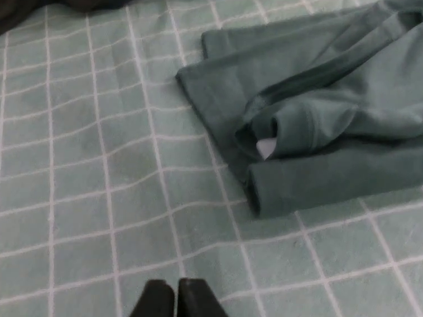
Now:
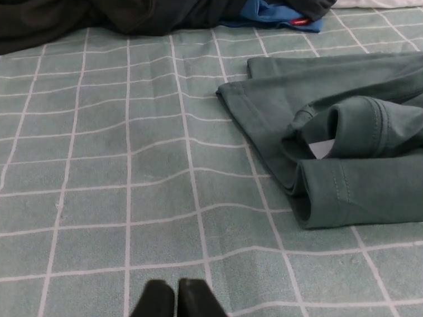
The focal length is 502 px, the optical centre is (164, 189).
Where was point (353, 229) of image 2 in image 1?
[296, 213]
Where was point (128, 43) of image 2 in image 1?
[87, 22]
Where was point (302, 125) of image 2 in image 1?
[252, 117]
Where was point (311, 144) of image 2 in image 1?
[258, 142]
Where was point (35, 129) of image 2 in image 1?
[15, 137]
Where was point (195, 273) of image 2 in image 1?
[172, 273]
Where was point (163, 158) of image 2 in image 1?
[133, 158]
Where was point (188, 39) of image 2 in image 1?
[144, 11]
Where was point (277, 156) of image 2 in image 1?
[232, 147]
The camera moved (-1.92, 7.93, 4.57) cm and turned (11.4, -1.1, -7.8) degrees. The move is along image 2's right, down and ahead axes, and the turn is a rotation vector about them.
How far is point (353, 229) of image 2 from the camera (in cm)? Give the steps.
Match in image 1: (296, 213)
Lens distortion: small
Corrected for the turn = (296, 213) rotated by (-11.4, 1.1, 7.8) degrees = (299, 335)
Parallax in y = 335 - 229 = 106 px
Pixels from centre = 335 - 189 = 146 px
Depth = (focal length × move down - pixels from centre × move ahead) / parallax = (502 × 7.93 - 146 × 4.57) / 106 = (3980.86 - 667.22) / 106 = 3313.64 / 106 = 31.3 cm
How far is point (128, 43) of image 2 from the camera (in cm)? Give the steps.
Match in image 1: (87, 22)
Lens distortion: small
Corrected for the turn = (87, 22) rotated by (-11.4, 1.1, 7.8) degrees = (116, 120)
Parallax in y = 120 - 43 = 77 px
Pixels from centre = 120 - 189 = -69 px
Depth = (focal length × move down - pixels from centre × move ahead) / parallax = (502 × 7.93 - (-69) × 4.57) / 77 = (3980.86 - (-315.33)) / 77 = 4296.19 / 77 = 55.8 cm
